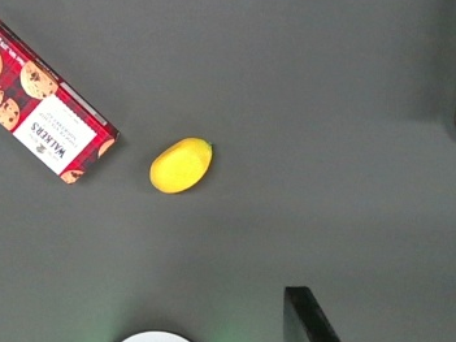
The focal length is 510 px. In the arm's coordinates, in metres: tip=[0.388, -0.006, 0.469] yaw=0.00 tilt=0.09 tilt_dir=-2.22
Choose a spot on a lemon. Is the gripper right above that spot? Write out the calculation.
Lemon: pixel (182, 165)
Spot straight below the gripper: (178, 81)
Error right in the picture ≈ 0.006 m
Error up in the picture ≈ -0.091 m
Picture right, in the arm's axes = (cos(yaw), sin(yaw)) = (cos(0.00), sin(0.00)) = (1.000, 0.000)
Picture up, in the arm's axes = (-sin(yaw), cos(yaw)) = (0.000, 1.000)
Move = error right * picture right + error up * picture up = 0.006 * (1.000, 0.000) + (-0.091) * (0.000, 1.000) = (0.006, -0.091) m
Target = tip + move = (0.388, -0.006) + (0.006, -0.091) = (0.394, -0.097) m
Distance to move = sqrt(0.006^2 + (-0.091)^2) = 0.091 m
Lined up (within 0.02 m)? 0.091 >= 0.02, so no
